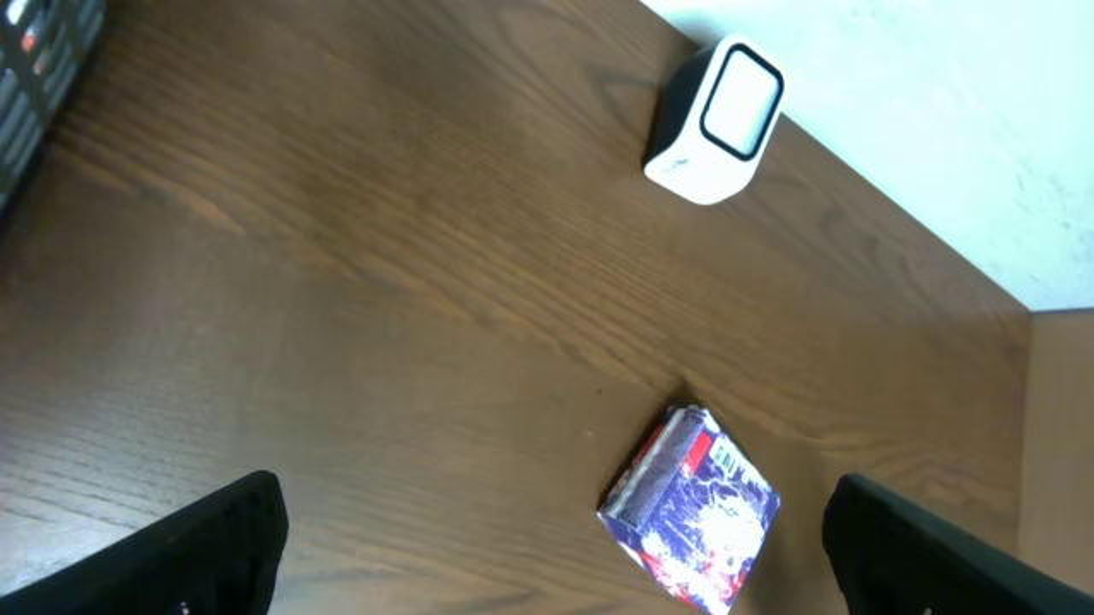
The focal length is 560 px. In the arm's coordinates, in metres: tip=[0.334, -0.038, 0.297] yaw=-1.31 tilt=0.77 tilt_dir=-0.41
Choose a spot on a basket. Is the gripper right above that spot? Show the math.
Basket: at (52, 28)
Spot straight below the gripper: (300, 408)
Error right in the image ≈ -0.128 m
Error up in the image ≈ 0.185 m
Image right, in the arm's axes = (cos(yaw), sin(yaw)) = (cos(-1.31), sin(-1.31)) = (0.258, -0.966)
Image up, in the arm's axes = (-sin(yaw), cos(yaw)) = (0.966, 0.258)
Move = error right × image right + error up × image up = -0.128 × (0.258, -0.966) + 0.185 × (0.966, 0.258) = (0.146, 0.171) m
Goal = tip + move = (0.334, -0.038) + (0.146, 0.171) = (0.480, 0.133) m
Distance to move = √(0.146² + 0.171²) = 0.225 m
Lined up (within 0.02 m)? 0.225 ≥ 0.02, so no
